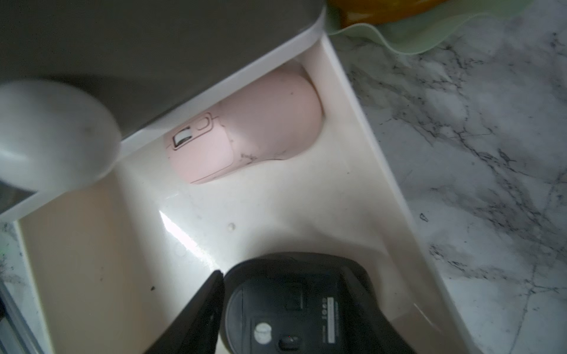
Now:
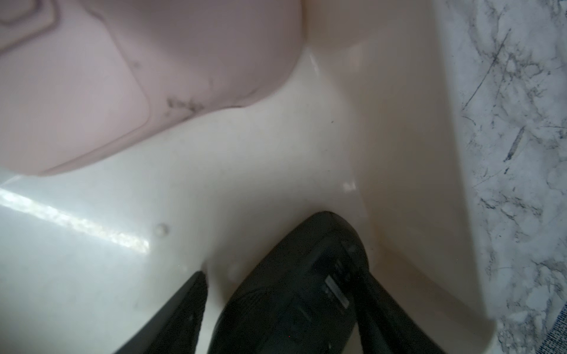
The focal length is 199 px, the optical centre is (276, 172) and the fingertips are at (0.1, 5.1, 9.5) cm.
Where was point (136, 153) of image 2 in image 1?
[227, 180]
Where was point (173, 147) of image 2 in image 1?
[245, 179]
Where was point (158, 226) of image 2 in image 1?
[229, 224]
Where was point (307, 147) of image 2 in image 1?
[327, 188]
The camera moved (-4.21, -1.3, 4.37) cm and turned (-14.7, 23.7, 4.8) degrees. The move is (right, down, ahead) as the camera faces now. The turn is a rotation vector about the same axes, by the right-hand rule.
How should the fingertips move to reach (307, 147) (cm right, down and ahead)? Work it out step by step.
Match in image 1: (327, 188)
Lens distortion: small
With the camera's turn undone = (327, 188) rotated by (14.7, -23.7, -4.8) degrees = (242, 135)
Parallax in x = 242 − 307 = -65 px
Pixels from centre = 242 − 276 = -34 px
Depth = (focal length × move right − pixels from centre × move ahead) / parallax = (199 × (-4.21) − (-34) × 4.37) / (-65) = (-837.79 − (-148.58)) / (-65) = -689.21 / (-65) = 10.6 cm
Right of the camera = (x − centre x) × depth / focal length = (307 − 276) × 10.6 / 199 = 1.7 cm
Down from the camera = (y − centre y) × depth / focal length = (147 − 172) × 10.6 / 199 = -1.3 cm
From the fingertips = (right, down, depth) − fingertips = (1.7, -1.3, 10.6) − (0.1, 5.1, 9.5) = (1.6, -6.4, 1.1) cm
Is that point where the fingertips would close? no
